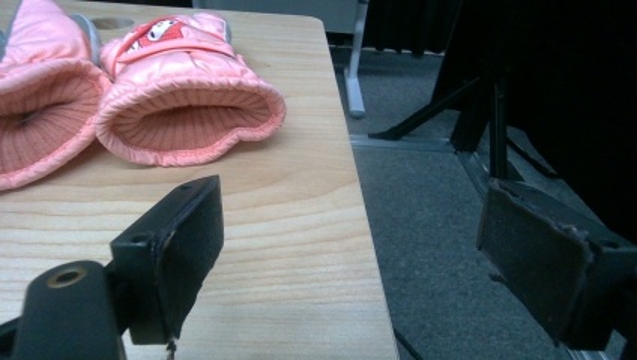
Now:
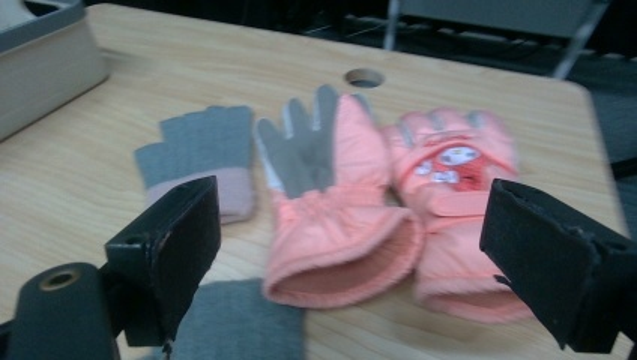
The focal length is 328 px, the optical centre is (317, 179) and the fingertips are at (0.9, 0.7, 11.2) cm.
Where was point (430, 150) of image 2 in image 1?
[138, 33]
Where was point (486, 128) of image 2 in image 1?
[201, 14]
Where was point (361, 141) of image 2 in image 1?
[44, 26]
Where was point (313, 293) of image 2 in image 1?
out of view
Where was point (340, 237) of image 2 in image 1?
out of view
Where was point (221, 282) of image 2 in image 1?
out of view
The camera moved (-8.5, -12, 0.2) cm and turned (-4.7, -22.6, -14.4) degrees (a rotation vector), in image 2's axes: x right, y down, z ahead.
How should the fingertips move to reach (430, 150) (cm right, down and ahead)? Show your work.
Match in image 1: (138, 33)
Lens distortion: small
With the camera's turn undone = (138, 33) rotated by (4.7, 22.6, 14.4) degrees = (318, -6)
Shift in y = -6 - 150 = -156 px
Pixels from centre = -6 - 179 = -185 px
Depth = (focal length × move down - pixels from centre × move ahead) / shift = (328 × (-12) - (-185) × 0.2) / (-156) = (-3936 - (-37)) / (-156) = -3899 / (-156) = 25.0 cm
Right of the camera = (x - centre x) × depth / focal length = (430 - 317) × 25.0 / 328 = 8.6 cm
Down from the camera = (y - centre y) × depth / focal length = (150 - 179) × 25.0 / 328 = -2.2 cm
Offset = (right, down, depth) - fingertips = (8.6, -2.2, 25.0) - (0.9, 0.7, 11.2) = (7.7, -2.9, 13.8) cm
If I closed now, would that point be between the fingertips? no
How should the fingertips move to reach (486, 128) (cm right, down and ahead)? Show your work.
Match in image 1: (201, 14)
Lens distortion: small
With the camera's turn undone = (201, 14) rotated by (4.7, 22.6, 14.4) degrees = (379, -23)
Shift in y = -23 - 128 = -151 px
Pixels from centre = -23 - 179 = -202 px
Depth = (focal length × move down - pixels from centre × move ahead) / shift = (328 × (-12) - (-202) × 0.2) / (-151) = (-3936 - (-40.4)) / (-151) = -3895.6 / (-151) = 25.8 cm
Right of the camera = (x - centre x) × depth / focal length = (486 - 317) × 25.8 / 328 = 13.3 cm
Down from the camera = (y - centre y) × depth / focal length = (128 - 179) × 25.8 / 328 = -4.0 cm
Offset = (right, down, depth) - fingertips = (13.3, -4.0, 25.8) - (0.9, 0.7, 11.2) = (12.4, -4.7, 14.6) cm
If I closed now, would that point be between the fingertips? no
